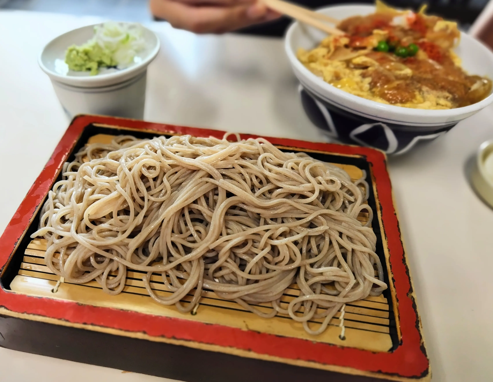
- How wide is the white ceramic bowl at column 99, row 85 from the gripper's point of view in cm?
- ~7.5 centimetres
- Please estimate the real-world length of the pile of soba noodles, taking its longest visible dimension. In cm, please.
- ~19.5 centimetres
- What would a ruler say the bamboo slat mat is, lengthwise in cm?
- ~20.3 centimetres
- What is the depth value of the bamboo slat mat in cm?
- ~25.1 centimetres
